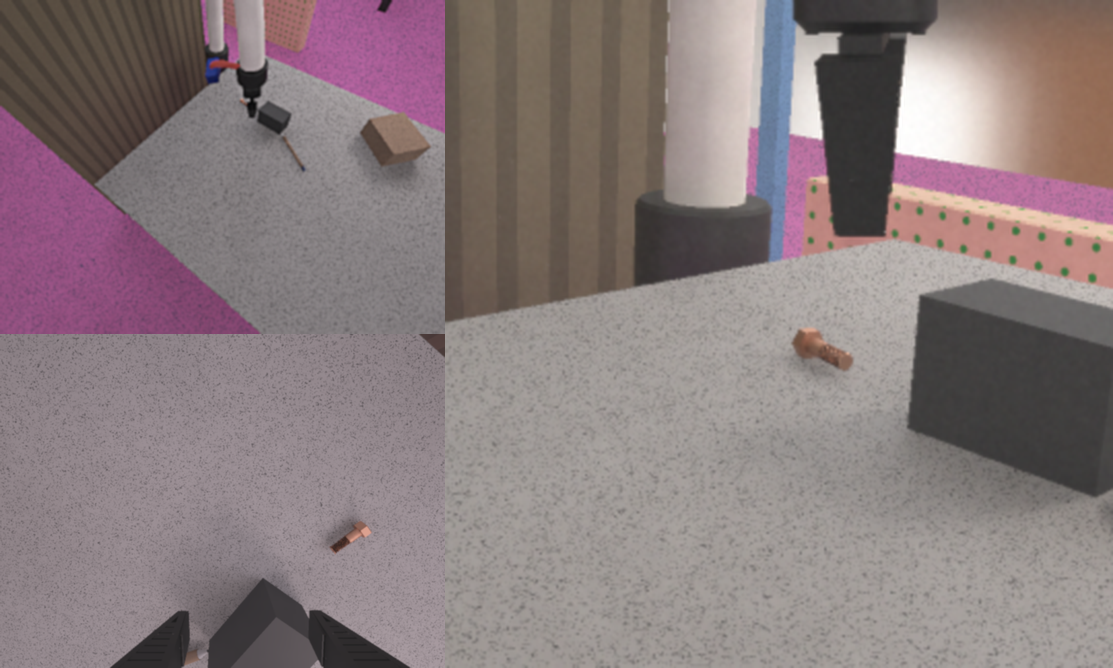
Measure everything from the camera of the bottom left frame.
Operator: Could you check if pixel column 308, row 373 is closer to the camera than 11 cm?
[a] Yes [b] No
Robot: b
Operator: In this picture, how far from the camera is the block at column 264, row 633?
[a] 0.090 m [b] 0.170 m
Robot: b
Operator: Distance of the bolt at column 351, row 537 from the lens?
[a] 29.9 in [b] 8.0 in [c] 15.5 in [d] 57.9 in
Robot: b
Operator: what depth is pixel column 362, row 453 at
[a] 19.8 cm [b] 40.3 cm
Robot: a
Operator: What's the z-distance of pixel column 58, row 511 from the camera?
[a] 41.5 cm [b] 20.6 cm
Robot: b
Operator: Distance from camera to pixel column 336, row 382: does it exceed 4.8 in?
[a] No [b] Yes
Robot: b
